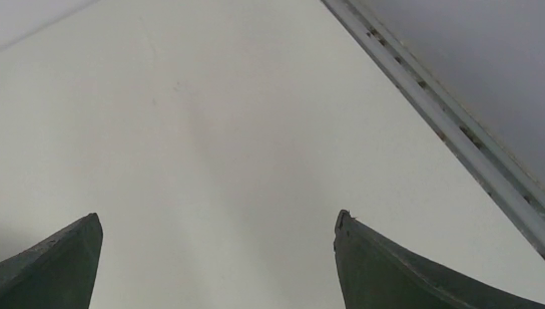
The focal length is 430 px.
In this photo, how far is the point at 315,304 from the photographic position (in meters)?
0.37

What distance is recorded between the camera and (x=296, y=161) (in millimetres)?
448

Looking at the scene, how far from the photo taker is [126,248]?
427mm

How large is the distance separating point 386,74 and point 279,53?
0.13 metres

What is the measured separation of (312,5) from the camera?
1.853 feet

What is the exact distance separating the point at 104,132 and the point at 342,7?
345 millimetres

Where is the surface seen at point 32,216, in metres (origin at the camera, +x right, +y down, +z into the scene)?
(-0.278, 0.071, 0.468)

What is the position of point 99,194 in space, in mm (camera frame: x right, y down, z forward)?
(-195, 45, 467)

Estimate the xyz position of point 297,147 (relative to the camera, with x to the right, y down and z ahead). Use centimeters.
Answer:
(2.4, -0.6, 45.6)

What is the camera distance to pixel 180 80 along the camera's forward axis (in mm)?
536

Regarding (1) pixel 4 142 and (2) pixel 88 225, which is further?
(1) pixel 4 142

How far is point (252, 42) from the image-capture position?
549mm

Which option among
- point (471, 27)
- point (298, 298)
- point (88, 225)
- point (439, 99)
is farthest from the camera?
point (439, 99)

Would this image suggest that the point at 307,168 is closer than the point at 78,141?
Yes

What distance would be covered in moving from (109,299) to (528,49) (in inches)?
17.15

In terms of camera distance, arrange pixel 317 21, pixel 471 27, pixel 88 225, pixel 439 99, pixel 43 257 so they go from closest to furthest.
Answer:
pixel 43 257 < pixel 88 225 < pixel 471 27 < pixel 439 99 < pixel 317 21

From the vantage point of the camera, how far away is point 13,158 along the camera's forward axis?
0.52 m

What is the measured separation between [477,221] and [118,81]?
0.44 meters

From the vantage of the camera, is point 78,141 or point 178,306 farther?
point 78,141

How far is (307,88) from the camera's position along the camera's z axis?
49.5 cm

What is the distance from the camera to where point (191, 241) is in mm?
419

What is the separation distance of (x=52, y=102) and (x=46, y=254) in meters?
0.53

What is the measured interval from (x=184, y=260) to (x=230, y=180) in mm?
95
